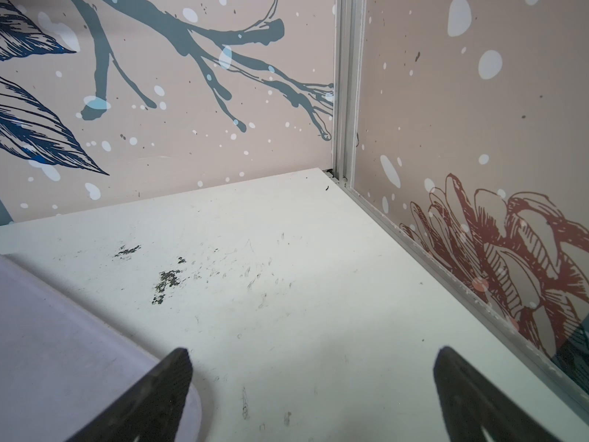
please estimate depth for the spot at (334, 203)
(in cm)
About 41.2cm from the camera.
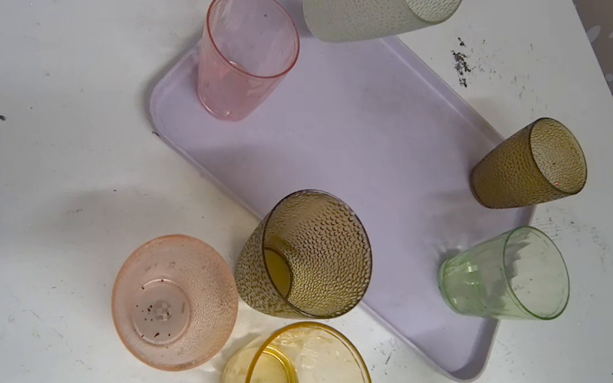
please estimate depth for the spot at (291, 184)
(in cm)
About 36.9cm from the camera.
